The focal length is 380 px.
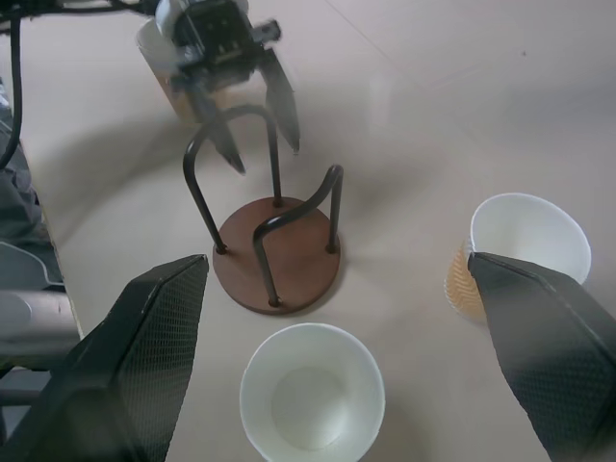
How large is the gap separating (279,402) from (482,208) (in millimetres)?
188

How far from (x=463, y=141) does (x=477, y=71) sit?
0.370ft

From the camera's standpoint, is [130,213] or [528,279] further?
[130,213]

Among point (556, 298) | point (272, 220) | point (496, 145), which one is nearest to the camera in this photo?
point (556, 298)

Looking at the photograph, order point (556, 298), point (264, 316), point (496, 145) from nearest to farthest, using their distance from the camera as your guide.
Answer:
point (556, 298)
point (264, 316)
point (496, 145)

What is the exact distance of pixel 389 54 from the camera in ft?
1.467

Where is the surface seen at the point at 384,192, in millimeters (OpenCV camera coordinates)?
(74, -37, 347)

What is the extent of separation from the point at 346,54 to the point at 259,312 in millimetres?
323

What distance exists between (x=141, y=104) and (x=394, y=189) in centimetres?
27.9

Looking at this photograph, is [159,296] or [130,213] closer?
[159,296]

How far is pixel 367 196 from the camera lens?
0.345 metres

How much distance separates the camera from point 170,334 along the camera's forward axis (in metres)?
0.076

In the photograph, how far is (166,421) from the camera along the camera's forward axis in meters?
0.072

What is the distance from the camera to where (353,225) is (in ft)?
1.083

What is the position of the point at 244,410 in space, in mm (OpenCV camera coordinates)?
(-28, 85, 182)

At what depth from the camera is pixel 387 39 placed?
461 millimetres

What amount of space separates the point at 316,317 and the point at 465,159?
21.4cm

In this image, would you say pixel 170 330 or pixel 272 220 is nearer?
pixel 170 330

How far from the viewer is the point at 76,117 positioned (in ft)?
1.292

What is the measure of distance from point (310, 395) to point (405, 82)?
1.116 ft

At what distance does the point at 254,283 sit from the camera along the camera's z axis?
299mm

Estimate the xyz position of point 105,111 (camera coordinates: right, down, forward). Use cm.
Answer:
(-20.8, -12.8, 39.8)

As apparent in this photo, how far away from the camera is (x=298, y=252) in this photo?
313mm
